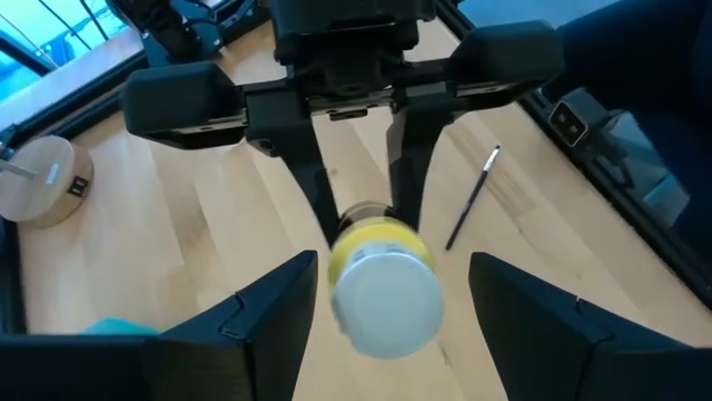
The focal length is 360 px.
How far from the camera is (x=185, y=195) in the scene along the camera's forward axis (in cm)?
50.8

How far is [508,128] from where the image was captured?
17.24 inches

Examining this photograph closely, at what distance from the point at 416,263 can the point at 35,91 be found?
829 millimetres

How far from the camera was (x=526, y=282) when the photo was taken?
0.273ft

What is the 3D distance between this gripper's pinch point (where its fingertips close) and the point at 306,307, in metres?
0.030

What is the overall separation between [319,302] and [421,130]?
0.301 meters

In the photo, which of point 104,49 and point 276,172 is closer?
point 276,172

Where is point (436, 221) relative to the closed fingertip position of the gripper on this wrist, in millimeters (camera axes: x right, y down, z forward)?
(80, 1, 309)

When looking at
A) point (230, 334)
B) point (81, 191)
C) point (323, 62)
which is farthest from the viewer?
point (81, 191)

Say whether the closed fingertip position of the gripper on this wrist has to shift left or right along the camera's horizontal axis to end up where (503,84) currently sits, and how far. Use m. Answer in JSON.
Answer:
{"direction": "right", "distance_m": 0.053}

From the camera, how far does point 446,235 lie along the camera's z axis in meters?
0.410

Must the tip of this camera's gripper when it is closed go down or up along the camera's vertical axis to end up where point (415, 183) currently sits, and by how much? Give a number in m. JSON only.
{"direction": "up", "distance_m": 0.029}

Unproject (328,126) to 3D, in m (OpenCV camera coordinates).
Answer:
(-0.042, -0.106, 0.494)

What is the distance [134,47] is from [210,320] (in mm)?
717

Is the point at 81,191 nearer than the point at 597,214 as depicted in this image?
No

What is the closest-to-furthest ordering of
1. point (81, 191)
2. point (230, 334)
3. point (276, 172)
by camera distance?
point (230, 334) → point (276, 172) → point (81, 191)

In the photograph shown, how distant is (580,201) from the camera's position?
392mm

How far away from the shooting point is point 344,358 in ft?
1.280

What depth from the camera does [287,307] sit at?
0.076 m

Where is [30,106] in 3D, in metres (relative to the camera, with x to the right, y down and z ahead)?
(-0.571, -0.169, 0.619)

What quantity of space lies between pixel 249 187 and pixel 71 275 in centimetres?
28.7

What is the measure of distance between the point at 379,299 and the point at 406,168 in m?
0.093

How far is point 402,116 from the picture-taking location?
162mm

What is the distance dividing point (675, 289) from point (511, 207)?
16.8cm

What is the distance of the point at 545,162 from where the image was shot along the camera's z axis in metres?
0.415

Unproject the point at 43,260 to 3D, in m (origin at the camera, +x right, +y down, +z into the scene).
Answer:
(-0.464, 0.082, 0.524)

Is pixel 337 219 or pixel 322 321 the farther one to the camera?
pixel 322 321
